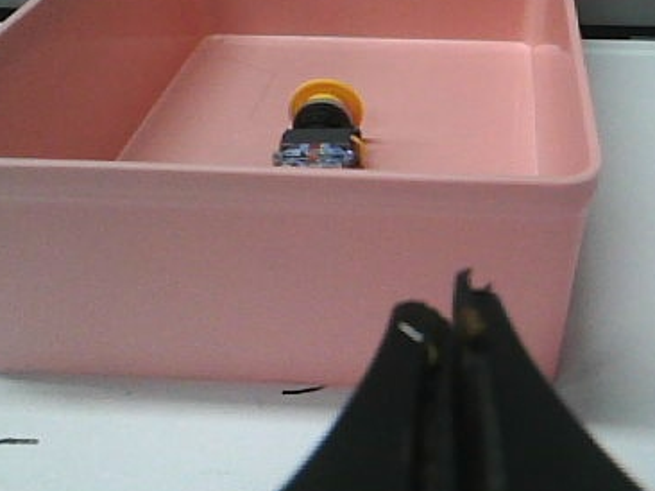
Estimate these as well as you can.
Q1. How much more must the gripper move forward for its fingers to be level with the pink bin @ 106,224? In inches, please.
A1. Something like 6.2 inches.

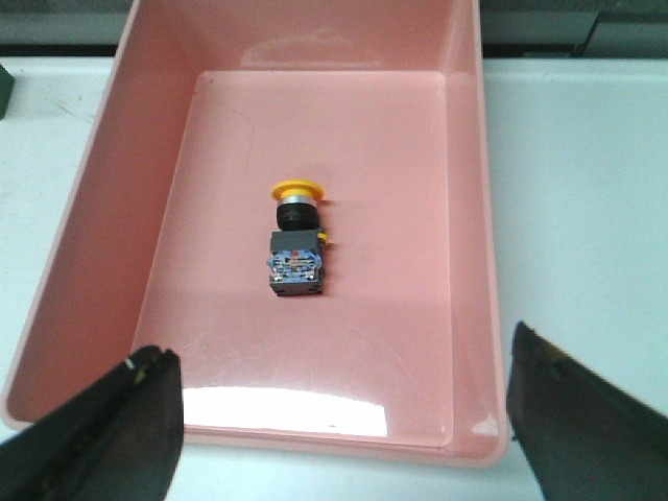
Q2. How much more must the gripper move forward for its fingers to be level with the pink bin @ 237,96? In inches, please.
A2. Something like 14.1 inches.

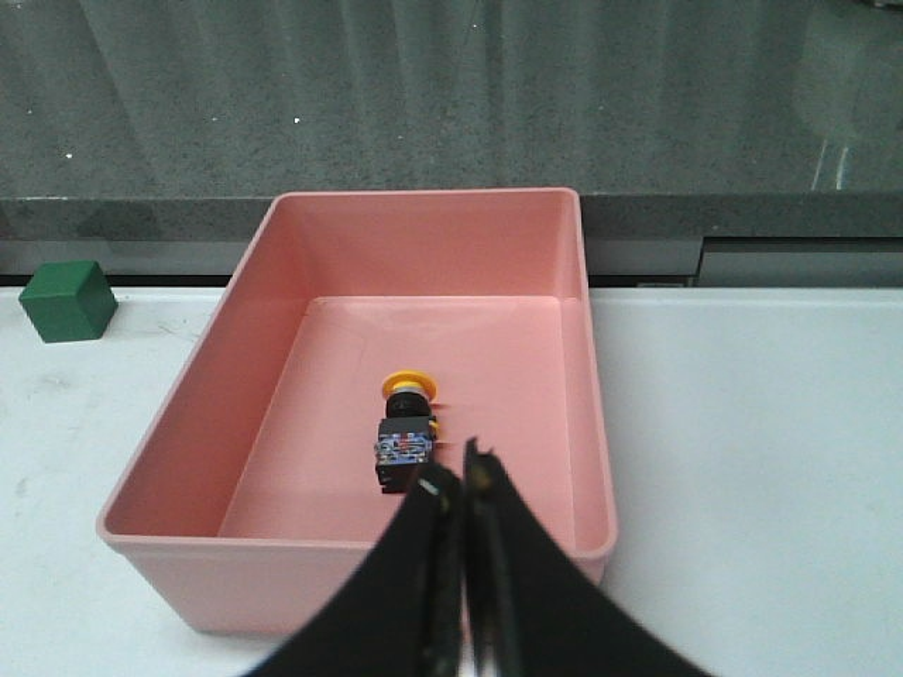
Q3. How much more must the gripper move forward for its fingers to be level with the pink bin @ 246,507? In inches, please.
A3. Something like 10.9 inches.

